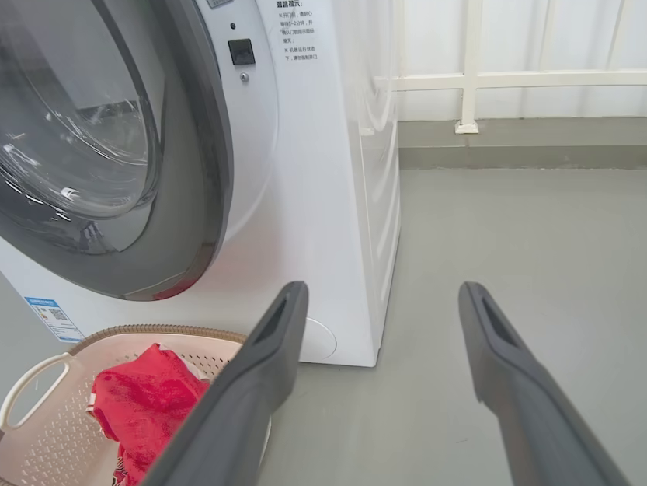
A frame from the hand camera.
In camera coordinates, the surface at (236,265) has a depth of 0.514 m.
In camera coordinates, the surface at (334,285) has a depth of 0.492 m.
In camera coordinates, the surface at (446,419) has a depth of 0.511 m.
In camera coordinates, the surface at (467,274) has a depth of 0.750 m.
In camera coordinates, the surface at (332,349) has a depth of 0.568 m.
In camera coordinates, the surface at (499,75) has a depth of 1.095 m.
